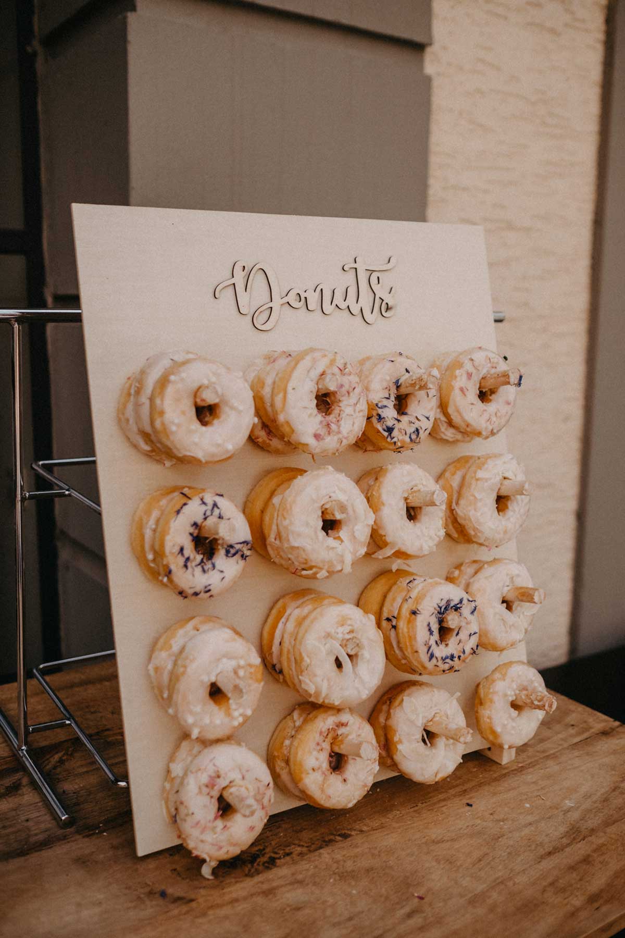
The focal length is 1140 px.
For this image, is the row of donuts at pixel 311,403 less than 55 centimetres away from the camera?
nope
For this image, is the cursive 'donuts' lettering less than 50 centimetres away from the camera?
nope
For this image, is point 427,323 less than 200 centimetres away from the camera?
yep
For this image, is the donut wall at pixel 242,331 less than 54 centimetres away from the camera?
nope
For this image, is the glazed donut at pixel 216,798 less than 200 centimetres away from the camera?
yep
